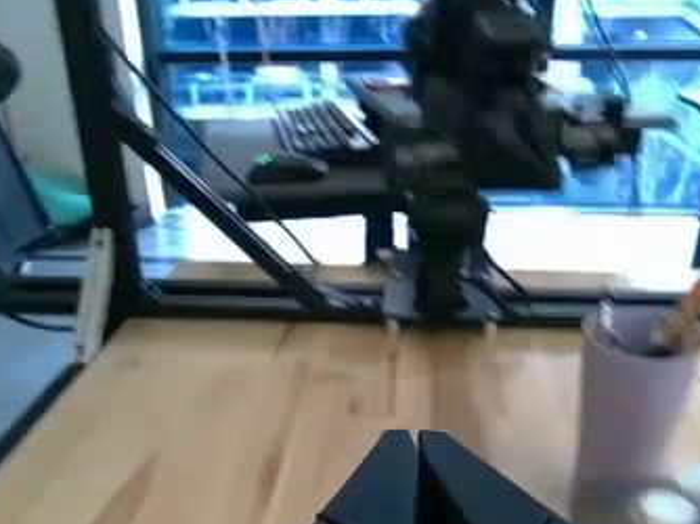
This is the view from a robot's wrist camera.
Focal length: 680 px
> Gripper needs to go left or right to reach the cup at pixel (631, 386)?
right
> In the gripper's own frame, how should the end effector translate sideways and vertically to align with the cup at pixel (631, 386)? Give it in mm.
165 right and 128 down
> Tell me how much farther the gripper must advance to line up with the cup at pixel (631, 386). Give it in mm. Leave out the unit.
304
